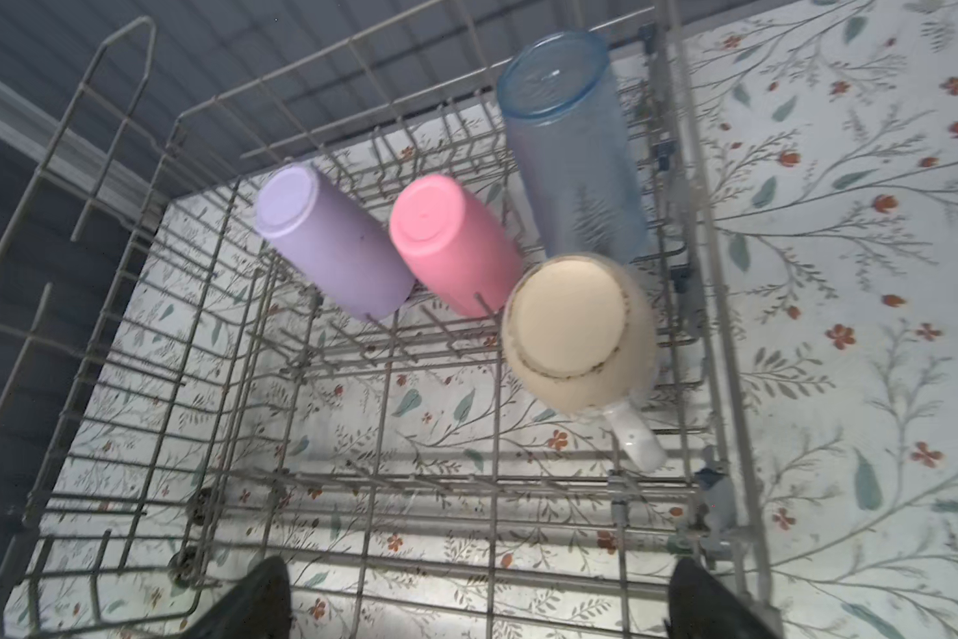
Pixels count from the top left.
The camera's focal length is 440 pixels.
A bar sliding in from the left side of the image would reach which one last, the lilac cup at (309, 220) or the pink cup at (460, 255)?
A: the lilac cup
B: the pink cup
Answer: B
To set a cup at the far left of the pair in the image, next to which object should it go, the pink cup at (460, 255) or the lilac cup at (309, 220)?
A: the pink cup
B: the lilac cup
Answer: B
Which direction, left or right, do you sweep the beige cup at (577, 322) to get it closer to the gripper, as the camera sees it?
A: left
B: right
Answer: A
